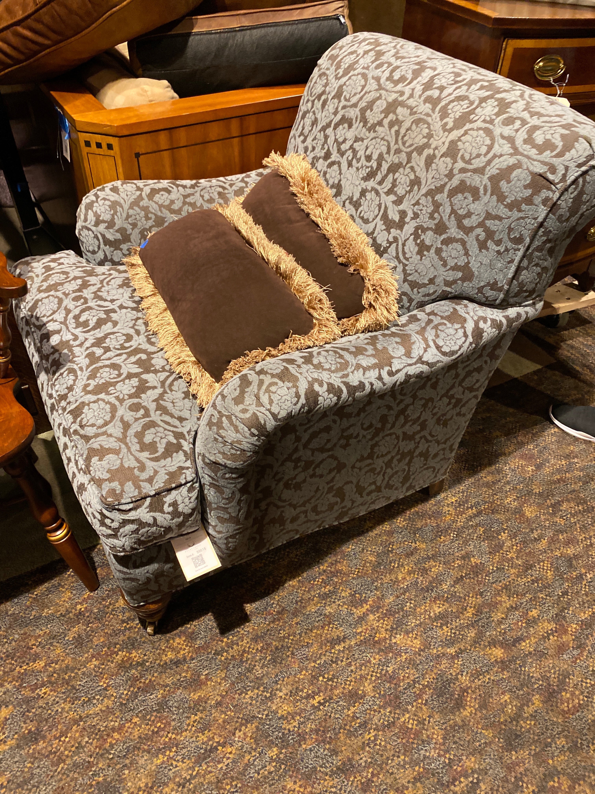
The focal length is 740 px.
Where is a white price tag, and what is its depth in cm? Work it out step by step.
Position in the image: (195, 553)
Opposite edges: (187, 534), (204, 572)
Size in pixels = √((204 - 187)² + (572 - 534)²) = 42 px
Actual size ≈ 8.2 cm
Distance = focal length × actual size / size in pixels = 740 × 8.2 / 42 = 144.5 cm
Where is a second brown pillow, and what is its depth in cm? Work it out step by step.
Position in the image: (324, 243)
Opposite edges: (263, 162), (387, 324)
Size in pixels = √((387 - 263)² + (324 - 162)²) = 204 px
Actual size ≈ 43.7 cm
Distance = focal length × actual size / size in pixels = 740 × 43.7 / 204 = 158.5 cm
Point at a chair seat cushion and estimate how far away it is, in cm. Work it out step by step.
Position in the image: (111, 401)
Opposite edges: (56, 256), (163, 539)
Size in pixels = √((163 - 56)² + (539 - 256)²) = 303 px
Actual size ≈ 60.7 cm
Distance = focal length × actual size / size in pixels = 740 × 60.7 / 303 = 148.2 cm
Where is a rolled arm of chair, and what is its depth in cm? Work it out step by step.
Position in the image: (337, 380)
Opposite edges: (197, 444), (539, 302)
Size in pixels = √((539 - 197)² + (444 - 302)²) = 370 px
Actual size ≈ 67.7 cm
Distance = focal length × actual size / size in pixels = 740 × 67.7 / 370 = 135.4 cm
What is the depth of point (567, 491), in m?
1.956
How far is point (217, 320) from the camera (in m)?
1.477
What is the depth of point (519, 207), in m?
1.349
